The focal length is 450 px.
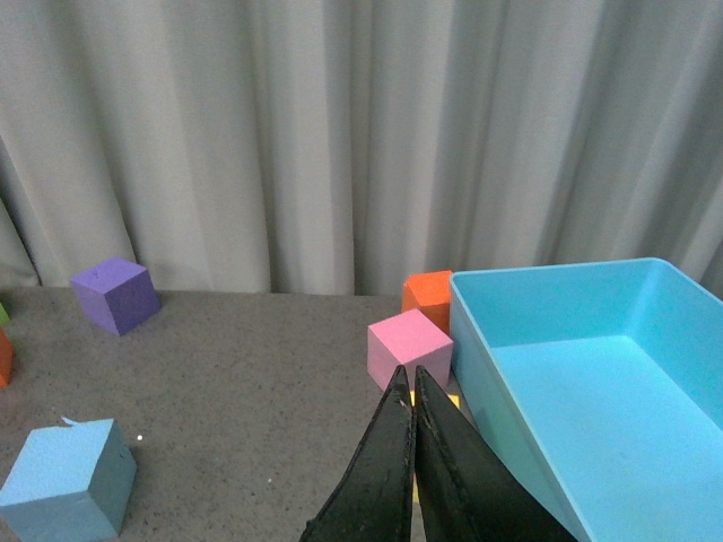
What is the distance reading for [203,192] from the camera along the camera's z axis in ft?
1.626

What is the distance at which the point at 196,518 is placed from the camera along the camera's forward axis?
33.2cm

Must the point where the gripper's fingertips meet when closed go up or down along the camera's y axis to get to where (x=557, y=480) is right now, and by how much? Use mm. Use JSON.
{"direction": "down", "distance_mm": 92}

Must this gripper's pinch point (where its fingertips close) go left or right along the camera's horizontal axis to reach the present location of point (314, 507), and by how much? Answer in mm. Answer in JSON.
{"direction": "left", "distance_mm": 44}

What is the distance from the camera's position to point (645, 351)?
0.481m

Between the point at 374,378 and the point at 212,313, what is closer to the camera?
the point at 374,378

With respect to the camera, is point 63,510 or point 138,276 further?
point 138,276

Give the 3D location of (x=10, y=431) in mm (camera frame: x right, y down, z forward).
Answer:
(-314, 139, 398)

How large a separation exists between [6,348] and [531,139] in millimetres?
604

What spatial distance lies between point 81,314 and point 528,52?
1.932 feet

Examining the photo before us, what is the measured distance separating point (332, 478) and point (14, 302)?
482mm

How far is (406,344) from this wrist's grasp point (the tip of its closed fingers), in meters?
0.306

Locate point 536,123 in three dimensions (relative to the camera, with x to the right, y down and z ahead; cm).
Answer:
(18.8, -16.6, 48.4)

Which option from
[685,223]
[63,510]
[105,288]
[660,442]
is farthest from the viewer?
[685,223]

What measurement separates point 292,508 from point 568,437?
242mm

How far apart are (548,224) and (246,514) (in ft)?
1.444

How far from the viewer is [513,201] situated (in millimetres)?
542

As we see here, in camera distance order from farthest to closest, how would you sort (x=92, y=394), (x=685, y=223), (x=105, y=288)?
(x=685, y=223), (x=105, y=288), (x=92, y=394)

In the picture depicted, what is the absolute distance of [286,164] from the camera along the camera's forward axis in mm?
512

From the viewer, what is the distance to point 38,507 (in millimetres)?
282

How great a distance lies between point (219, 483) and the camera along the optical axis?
0.355m

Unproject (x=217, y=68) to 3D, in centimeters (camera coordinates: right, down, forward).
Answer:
(-14.1, -20.3, 43.6)

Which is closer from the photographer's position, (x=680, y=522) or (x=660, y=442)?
(x=680, y=522)

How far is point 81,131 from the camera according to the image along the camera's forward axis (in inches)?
18.68

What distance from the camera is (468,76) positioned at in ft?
1.571

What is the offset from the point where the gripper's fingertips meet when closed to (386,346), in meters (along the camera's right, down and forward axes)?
(0.014, 0.039, 0.300)

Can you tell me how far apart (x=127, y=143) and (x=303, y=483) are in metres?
0.414
